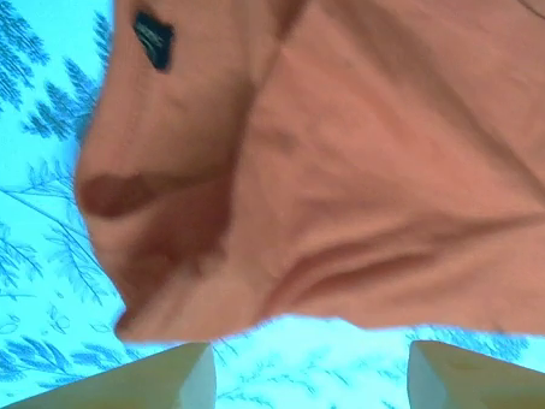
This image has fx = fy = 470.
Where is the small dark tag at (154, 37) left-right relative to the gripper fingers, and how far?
Close to 5.9 centimetres to the left.

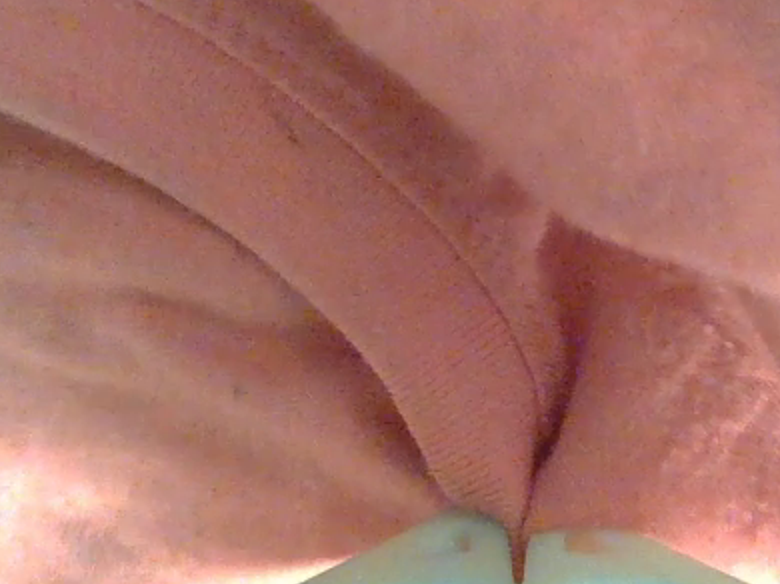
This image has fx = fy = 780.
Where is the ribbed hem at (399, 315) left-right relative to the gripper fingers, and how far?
Close to 1.3 centimetres to the left.

